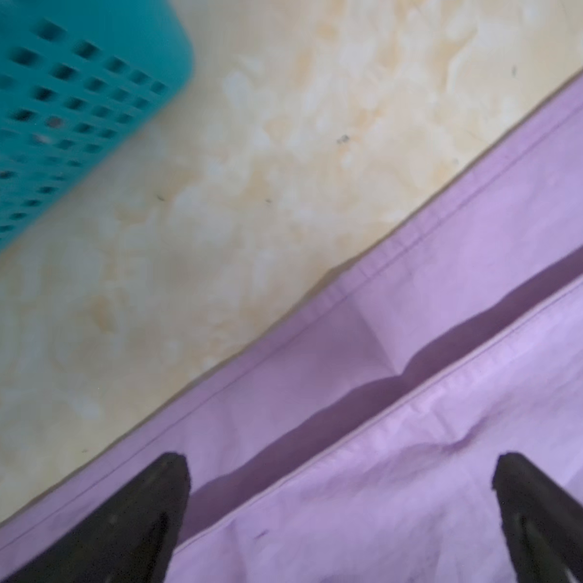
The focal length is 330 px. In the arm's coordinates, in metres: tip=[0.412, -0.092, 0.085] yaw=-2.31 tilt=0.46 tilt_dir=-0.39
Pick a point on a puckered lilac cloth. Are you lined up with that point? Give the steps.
Puckered lilac cloth: pixel (570, 320)
Where the gripper would land: (358, 394)
Gap right in the image ≈ 0.089 m
Gap up in the image ≈ 0.036 m
Image right, in the arm's axes = (cos(yaw), sin(yaw)) = (cos(-2.31), sin(-2.31)) = (-0.674, -0.739)
Image up, in the arm's axes = (-sin(yaw), cos(yaw)) = (0.739, -0.674)
Move = gap right × image right + gap up × image up = 0.089 × (-0.674, -0.739) + 0.036 × (0.739, -0.674) = (-0.033, -0.090) m
Goal = tip + move = (0.412, -0.092) + (-0.033, -0.090) = (0.379, -0.182) m
Distance to move = √((-0.033)² + (-0.090)²) = 0.096 m
Lined up (within 0.02 m)? 0.096 ≥ 0.02, so no
